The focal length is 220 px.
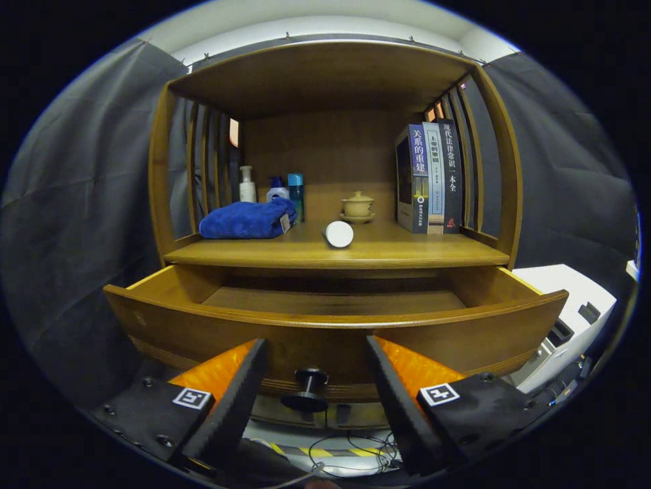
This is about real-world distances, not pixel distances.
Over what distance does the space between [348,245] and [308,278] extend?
0.18 metres

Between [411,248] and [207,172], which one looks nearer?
[411,248]

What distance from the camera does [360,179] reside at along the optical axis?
585 mm

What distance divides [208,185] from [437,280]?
0.55 meters

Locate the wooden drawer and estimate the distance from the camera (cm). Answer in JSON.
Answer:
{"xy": [336, 320], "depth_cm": 14.2}

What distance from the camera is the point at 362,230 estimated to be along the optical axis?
435mm

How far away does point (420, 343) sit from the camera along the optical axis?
136 millimetres

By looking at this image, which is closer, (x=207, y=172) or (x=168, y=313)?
(x=168, y=313)

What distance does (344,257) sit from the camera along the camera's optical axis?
0.885 feet

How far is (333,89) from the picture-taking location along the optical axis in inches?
15.53

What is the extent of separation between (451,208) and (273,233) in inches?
13.55

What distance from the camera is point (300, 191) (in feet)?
1.85

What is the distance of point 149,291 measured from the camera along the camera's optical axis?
0.23 metres

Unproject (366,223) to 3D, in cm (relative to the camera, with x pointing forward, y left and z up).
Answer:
(50.7, -9.5, 5.5)

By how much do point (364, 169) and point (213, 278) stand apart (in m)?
0.49

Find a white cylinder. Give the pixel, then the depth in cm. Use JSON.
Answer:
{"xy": [338, 234], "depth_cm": 30.8}

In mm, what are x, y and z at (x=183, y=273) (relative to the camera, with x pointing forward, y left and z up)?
(310, 234, -52)

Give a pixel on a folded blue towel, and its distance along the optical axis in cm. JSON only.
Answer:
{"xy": [248, 220], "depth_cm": 38.0}

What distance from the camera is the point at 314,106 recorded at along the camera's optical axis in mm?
502

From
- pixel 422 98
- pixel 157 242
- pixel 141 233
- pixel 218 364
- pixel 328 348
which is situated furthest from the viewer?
pixel 141 233
